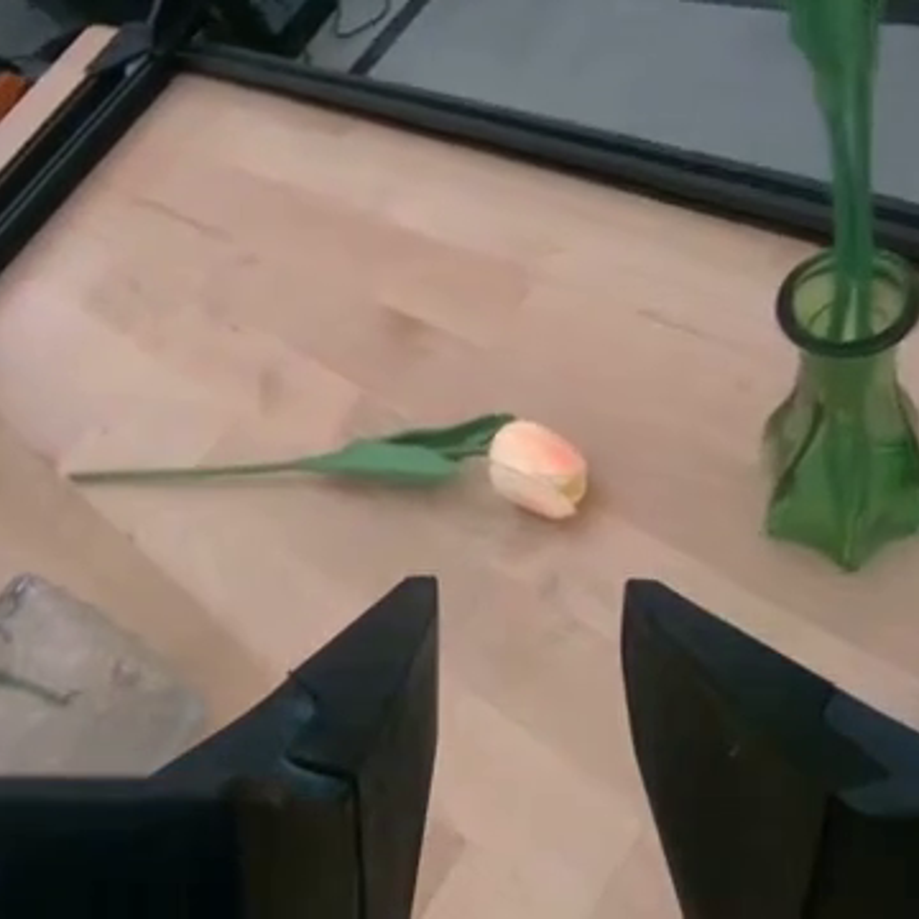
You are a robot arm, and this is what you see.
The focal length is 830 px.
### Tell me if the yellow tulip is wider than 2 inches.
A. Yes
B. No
B

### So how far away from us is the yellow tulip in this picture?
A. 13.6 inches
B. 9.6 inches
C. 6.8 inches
A

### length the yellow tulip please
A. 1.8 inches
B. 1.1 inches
A

